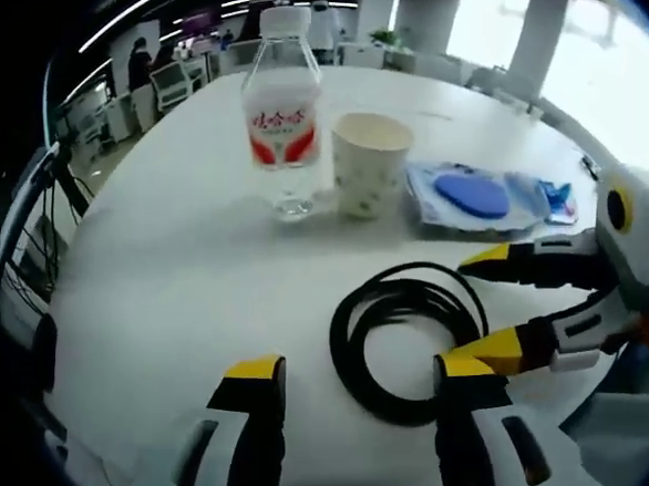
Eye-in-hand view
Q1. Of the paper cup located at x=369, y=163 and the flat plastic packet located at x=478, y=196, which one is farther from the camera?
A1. That's the flat plastic packet.

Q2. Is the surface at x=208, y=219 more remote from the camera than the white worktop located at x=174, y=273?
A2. yes

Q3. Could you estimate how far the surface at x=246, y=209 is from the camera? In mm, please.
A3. 225 mm, roughly.

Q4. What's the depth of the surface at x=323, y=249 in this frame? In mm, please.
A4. Estimated at 194 mm.

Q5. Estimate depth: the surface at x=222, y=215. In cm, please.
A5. The surface at x=222, y=215 sits about 22.1 cm away.

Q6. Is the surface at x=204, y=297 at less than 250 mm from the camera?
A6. yes

